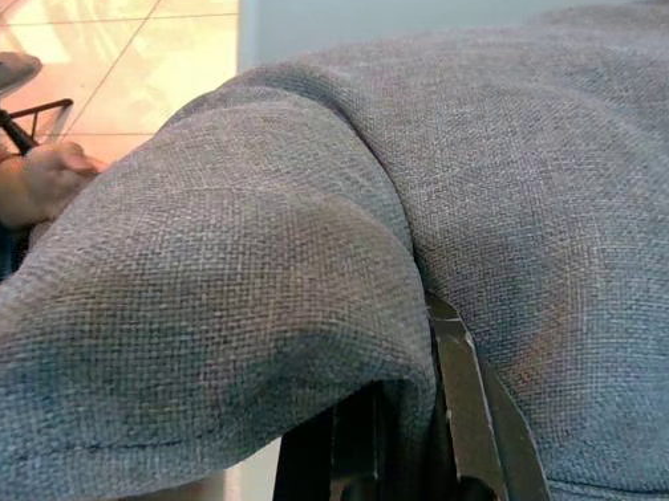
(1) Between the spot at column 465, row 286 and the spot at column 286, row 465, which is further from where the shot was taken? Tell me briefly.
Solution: The spot at column 465, row 286 is the farther one.
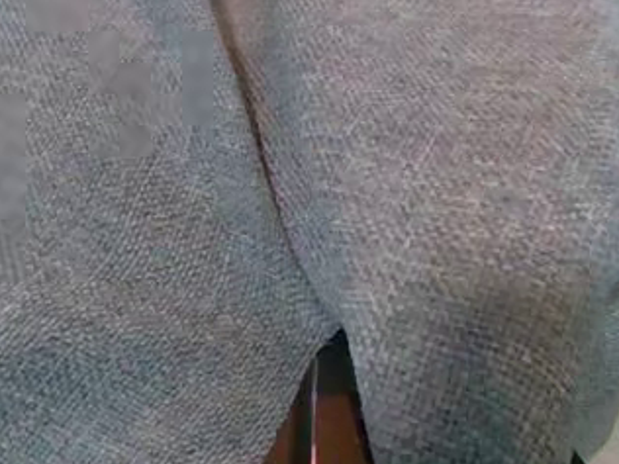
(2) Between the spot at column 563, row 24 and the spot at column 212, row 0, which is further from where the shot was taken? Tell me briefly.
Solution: The spot at column 212, row 0 is the farther one.
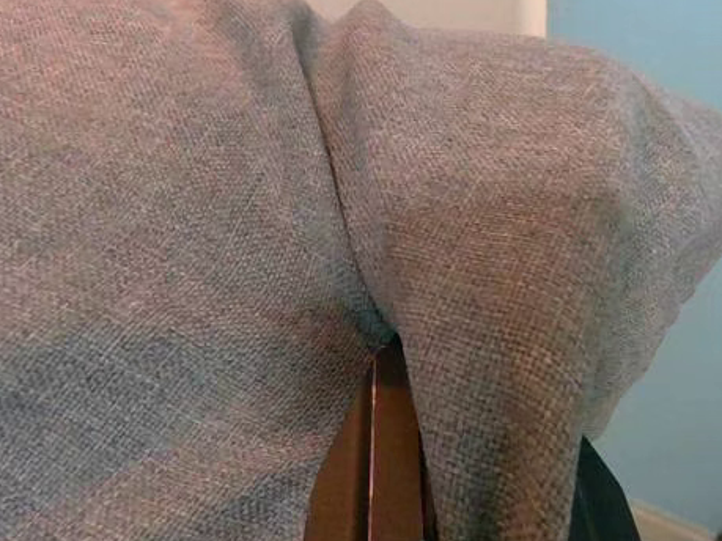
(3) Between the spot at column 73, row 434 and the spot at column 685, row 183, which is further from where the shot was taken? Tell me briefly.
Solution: The spot at column 685, row 183 is the farther one.
